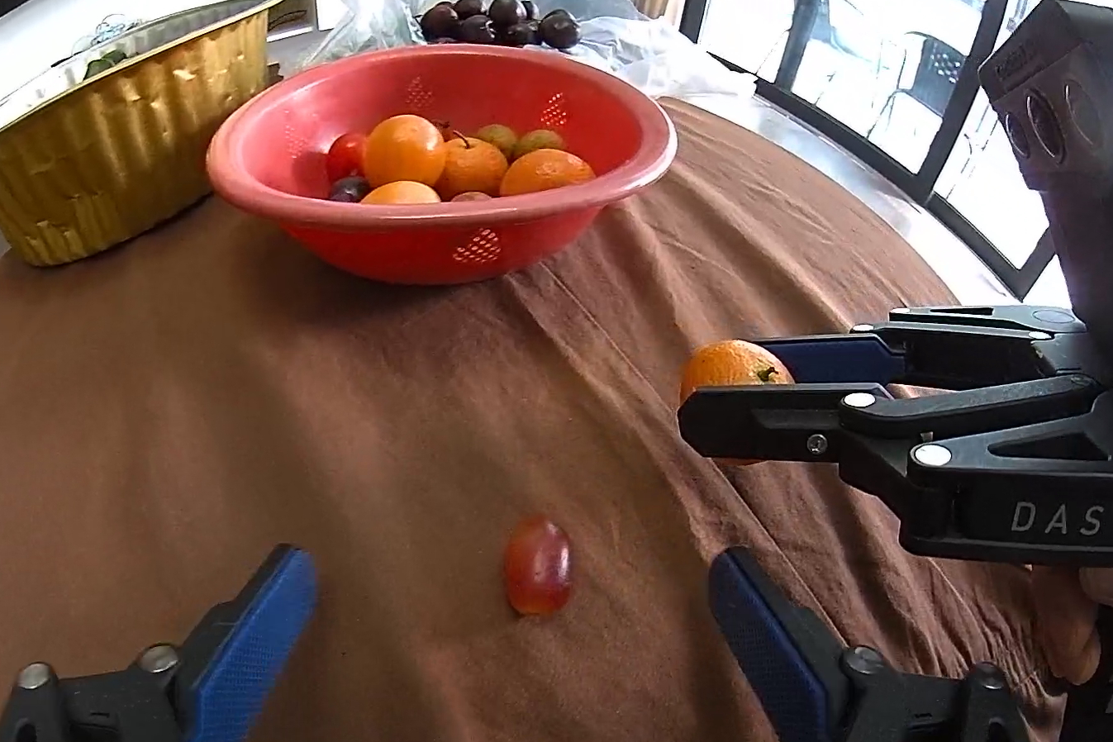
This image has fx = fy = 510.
Prompt: At a constant speed, which of the red colander or the small red tomato @ (x=537, y=560) would the camera reach sooner if heading straight for it?
Response: The small red tomato.

Prompt: If a printer prints this photo starting from its top edge, which of the small red tomato @ (x=537, y=560) or the small yellow-brown round fruit @ (x=400, y=191) gets printed first?
Response: The small yellow-brown round fruit.

Prompt: Rotate the picture 270 degrees clockwise. Does the small red tomato @ (x=537, y=560) end up above or below the red colander?
Response: Above.

Prompt: To increase the gap between the small red tomato @ (x=537, y=560) and the red colander by moving only the small red tomato @ (x=537, y=560), do I sweep it left or right in the image?
Response: Right.

Prompt: Suppose the orange @ (x=404, y=150) and the small red tomato @ (x=537, y=560) were shifted, keeping their distances from the camera, so it looked straight through both. Which would be at the back, the small red tomato @ (x=537, y=560) or the orange @ (x=404, y=150)?
Response: The orange.

